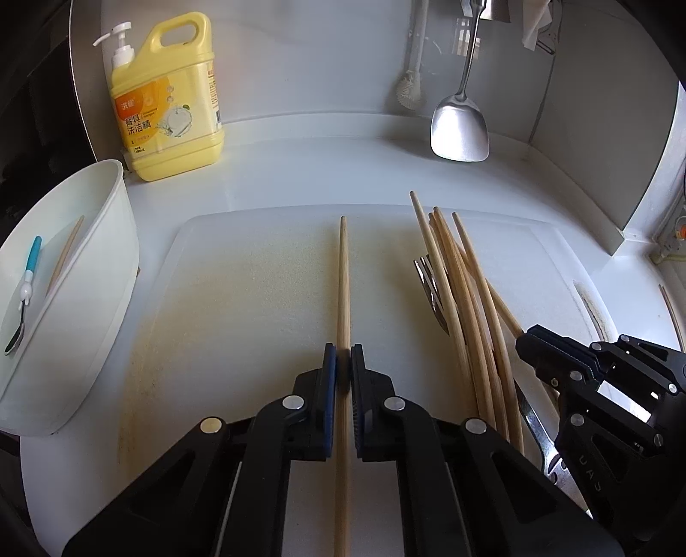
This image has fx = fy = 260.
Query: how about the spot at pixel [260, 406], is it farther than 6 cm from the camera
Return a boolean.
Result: true
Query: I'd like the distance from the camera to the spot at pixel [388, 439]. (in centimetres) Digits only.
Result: 6.7
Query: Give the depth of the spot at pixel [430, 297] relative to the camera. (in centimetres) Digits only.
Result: 14.9
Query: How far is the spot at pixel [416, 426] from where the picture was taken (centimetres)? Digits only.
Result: 6.6
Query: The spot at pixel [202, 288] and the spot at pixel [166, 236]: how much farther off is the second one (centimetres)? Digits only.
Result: 4.5
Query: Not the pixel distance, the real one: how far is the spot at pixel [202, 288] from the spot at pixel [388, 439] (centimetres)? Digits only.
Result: 14.4
